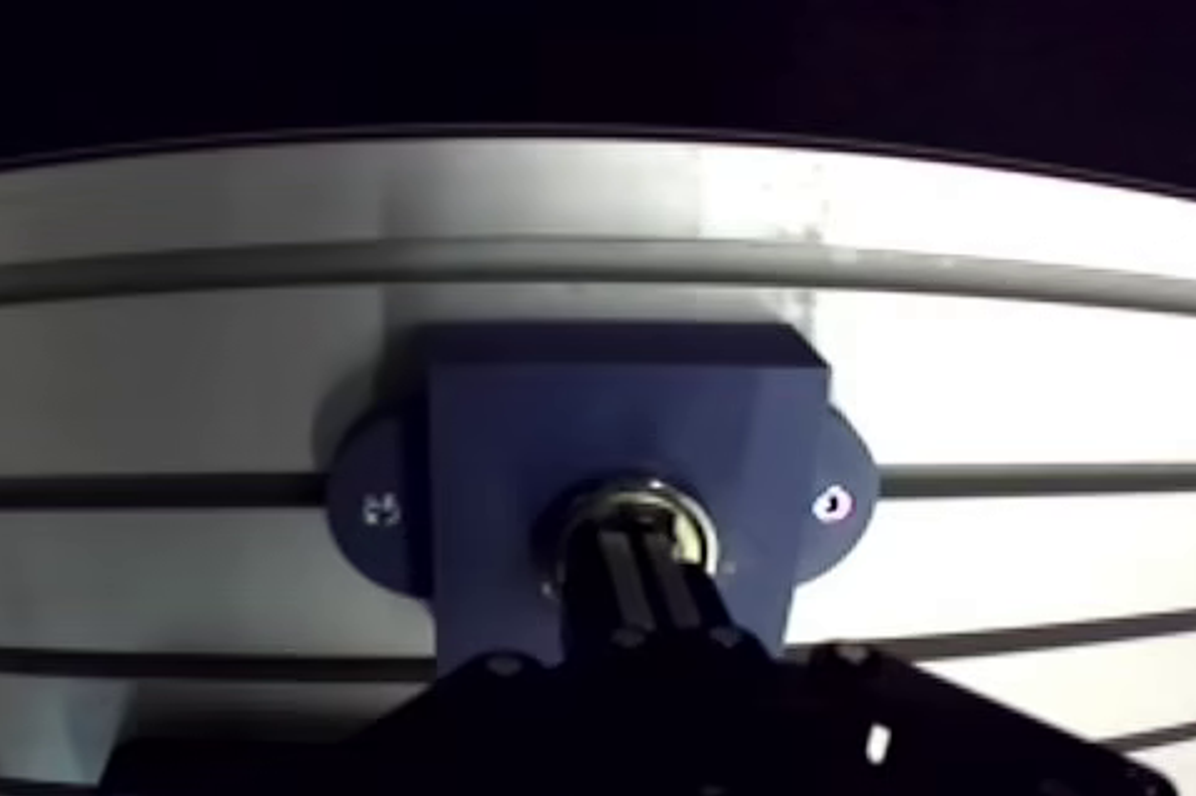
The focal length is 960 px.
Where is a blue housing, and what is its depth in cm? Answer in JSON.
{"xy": [483, 425], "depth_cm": 17.3}
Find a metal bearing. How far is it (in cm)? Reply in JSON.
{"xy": [637, 495], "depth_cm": 17.5}
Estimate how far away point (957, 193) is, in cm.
17.3
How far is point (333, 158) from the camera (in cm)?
17.2
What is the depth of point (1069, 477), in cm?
20.9
